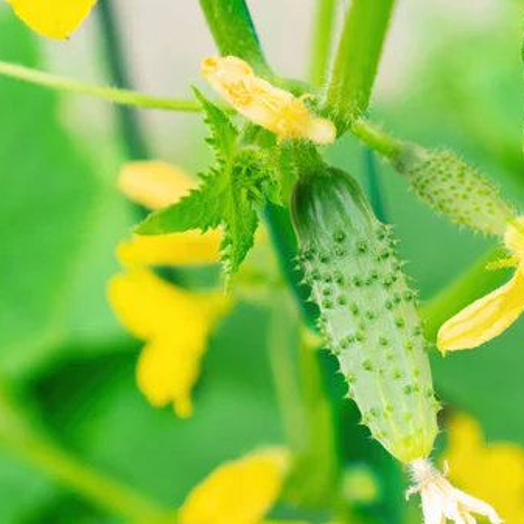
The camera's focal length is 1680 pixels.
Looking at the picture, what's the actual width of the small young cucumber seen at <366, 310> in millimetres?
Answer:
18
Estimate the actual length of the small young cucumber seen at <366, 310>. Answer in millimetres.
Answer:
57
